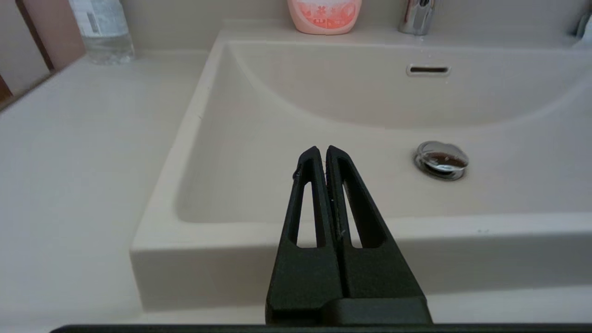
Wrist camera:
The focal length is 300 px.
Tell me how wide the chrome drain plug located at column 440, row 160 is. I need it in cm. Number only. 6.6
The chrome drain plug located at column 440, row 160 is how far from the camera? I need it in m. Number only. 0.390
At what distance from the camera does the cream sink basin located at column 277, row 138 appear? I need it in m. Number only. 0.379
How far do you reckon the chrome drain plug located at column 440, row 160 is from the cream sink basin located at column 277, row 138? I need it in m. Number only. 0.215
